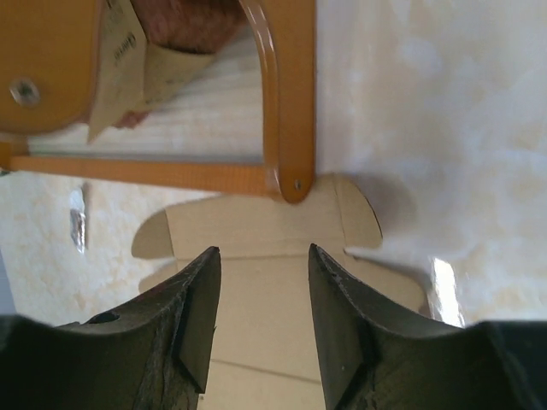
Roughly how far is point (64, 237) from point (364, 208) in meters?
0.440

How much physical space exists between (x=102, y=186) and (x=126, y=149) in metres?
0.072

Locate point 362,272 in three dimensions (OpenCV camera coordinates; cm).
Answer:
(5.5, 4.0, 20.6)

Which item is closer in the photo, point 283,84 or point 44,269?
point 283,84

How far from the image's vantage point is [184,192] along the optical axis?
29.4 centimetres

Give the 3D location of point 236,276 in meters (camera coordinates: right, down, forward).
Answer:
(-0.030, 0.056, 0.273)

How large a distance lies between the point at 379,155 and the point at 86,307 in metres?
0.454

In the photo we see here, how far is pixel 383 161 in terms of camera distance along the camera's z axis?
0.187m

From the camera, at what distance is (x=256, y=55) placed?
8.81 inches

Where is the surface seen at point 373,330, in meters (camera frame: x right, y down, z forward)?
(0.019, 0.024, 0.065)

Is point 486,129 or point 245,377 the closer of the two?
point 486,129

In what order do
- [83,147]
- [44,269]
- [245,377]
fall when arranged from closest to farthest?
[245,377] → [83,147] → [44,269]

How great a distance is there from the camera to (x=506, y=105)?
0.492ft

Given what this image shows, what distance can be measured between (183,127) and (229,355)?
203 mm

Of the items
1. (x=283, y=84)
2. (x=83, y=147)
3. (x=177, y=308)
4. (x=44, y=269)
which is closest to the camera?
(x=177, y=308)

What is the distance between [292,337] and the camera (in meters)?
0.249

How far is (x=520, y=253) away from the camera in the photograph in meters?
0.156

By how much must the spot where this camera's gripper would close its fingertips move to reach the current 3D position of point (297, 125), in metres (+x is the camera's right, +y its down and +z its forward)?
(0.017, -0.067, 0.041)

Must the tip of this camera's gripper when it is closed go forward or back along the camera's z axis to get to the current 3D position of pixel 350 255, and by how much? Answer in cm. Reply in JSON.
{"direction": "forward", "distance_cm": 6.0}

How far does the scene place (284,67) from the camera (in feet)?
0.579

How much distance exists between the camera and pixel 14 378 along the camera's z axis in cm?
3.2

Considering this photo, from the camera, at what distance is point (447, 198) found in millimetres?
171

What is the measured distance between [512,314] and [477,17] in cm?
14.2

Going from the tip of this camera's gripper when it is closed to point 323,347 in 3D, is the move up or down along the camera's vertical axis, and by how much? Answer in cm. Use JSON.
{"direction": "down", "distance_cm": 2.5}

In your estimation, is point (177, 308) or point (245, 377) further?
point (245, 377)

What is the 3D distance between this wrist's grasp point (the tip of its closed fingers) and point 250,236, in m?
0.108

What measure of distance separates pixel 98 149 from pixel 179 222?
149mm
